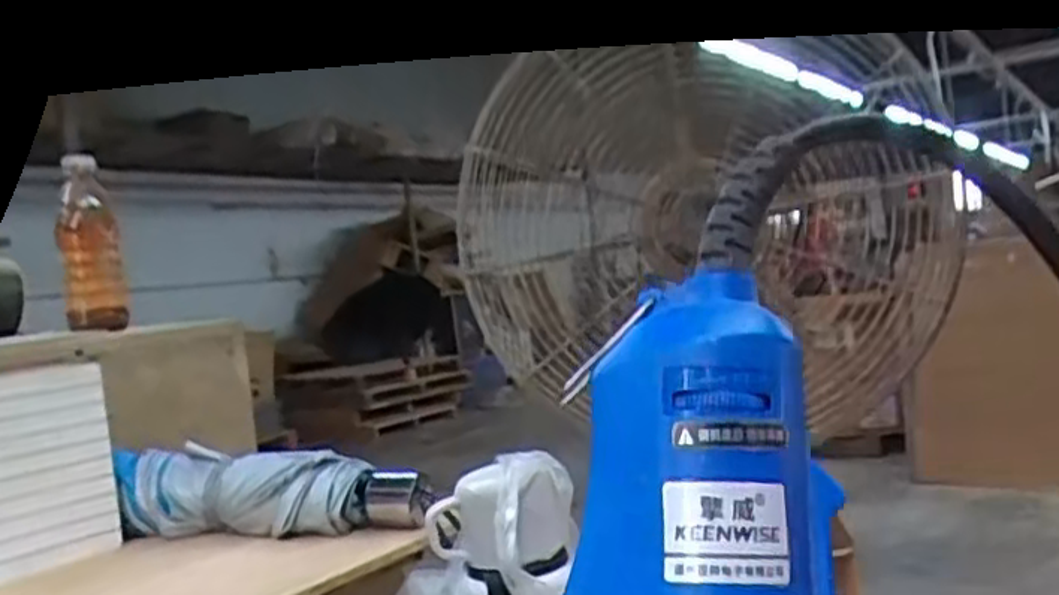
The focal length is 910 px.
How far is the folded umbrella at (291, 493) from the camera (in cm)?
70.5
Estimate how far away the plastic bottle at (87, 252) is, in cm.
96.7
